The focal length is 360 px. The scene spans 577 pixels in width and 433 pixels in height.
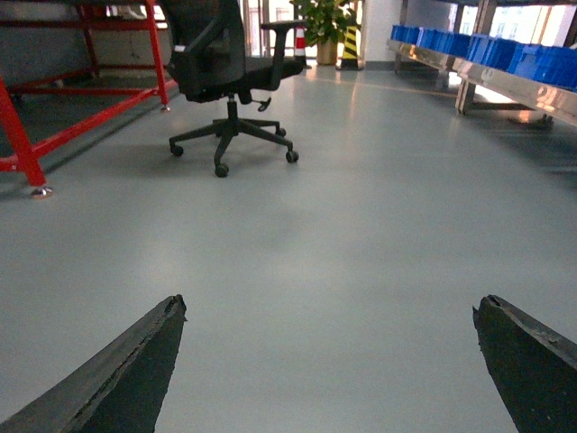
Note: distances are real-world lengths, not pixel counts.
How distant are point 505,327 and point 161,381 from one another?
84 millimetres

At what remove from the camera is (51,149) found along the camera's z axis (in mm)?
1612

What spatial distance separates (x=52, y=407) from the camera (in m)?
0.064

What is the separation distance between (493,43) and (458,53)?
1.687ft

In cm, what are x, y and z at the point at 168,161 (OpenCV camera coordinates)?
(-63.0, -31.1, 179.6)

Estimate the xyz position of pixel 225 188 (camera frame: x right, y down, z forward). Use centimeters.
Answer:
(-29.3, -15.4, 153.8)

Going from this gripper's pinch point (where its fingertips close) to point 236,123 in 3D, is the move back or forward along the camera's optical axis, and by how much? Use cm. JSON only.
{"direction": "forward", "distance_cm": 169.7}

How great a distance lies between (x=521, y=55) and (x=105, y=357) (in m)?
2.162

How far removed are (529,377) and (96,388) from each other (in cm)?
8.9

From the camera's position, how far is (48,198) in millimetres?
1457

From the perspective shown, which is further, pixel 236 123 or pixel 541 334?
pixel 236 123

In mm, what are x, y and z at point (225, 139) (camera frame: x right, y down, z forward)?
(-327, -403, 1713)

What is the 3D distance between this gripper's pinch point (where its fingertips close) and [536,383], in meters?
0.050

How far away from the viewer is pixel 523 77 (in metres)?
1.693

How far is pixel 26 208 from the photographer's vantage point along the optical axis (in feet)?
4.505

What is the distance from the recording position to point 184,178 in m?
1.621

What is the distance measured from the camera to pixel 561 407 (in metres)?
0.070

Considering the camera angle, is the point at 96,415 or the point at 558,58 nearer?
the point at 96,415

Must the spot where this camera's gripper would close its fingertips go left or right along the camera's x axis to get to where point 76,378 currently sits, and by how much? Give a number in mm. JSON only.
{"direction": "left", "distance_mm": 52}

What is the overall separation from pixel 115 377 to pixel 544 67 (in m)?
2.011

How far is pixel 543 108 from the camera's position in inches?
60.40

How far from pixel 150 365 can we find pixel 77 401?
1.9 cm

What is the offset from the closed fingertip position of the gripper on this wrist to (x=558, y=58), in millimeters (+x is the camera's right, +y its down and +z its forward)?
(1118, -734, 1434)

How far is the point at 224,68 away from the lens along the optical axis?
4.908 ft
